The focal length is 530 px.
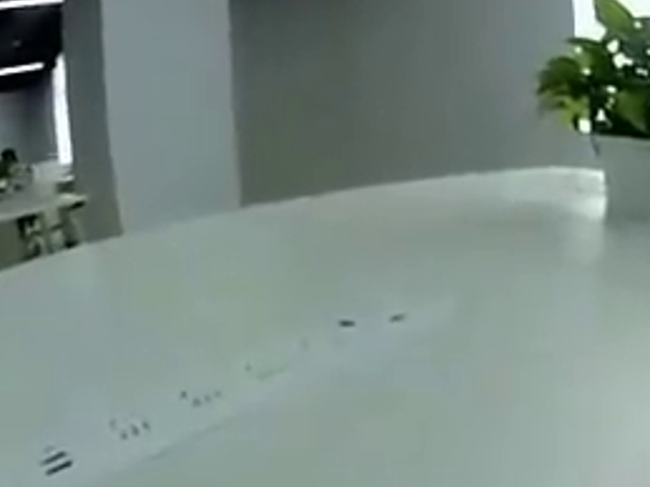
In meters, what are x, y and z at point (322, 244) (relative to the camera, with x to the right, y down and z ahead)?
(-0.003, 0.001, 0.596)

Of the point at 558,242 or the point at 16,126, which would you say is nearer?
the point at 558,242

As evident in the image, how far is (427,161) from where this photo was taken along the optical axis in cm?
268.8

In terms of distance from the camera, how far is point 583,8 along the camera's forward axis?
200.1 centimetres

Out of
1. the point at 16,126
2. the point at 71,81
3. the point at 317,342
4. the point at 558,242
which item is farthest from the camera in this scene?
the point at 16,126

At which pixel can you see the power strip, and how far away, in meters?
(191, 410), 0.251 meters

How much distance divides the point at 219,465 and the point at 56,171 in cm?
472.0

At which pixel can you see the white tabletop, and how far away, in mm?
(568, 417), 220 mm

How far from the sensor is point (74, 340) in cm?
36.5

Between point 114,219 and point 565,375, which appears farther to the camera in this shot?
point 114,219

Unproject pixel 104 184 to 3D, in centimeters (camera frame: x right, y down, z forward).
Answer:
(-101.4, -30.3, 231.0)

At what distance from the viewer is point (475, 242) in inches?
22.47

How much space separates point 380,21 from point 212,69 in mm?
934

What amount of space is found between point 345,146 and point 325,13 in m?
0.822

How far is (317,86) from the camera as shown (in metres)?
3.091

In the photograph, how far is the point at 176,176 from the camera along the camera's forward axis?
242.1 centimetres

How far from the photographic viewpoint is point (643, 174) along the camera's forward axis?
70.0 cm

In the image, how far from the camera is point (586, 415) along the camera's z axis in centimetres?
21.9

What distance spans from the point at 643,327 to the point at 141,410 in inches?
12.73
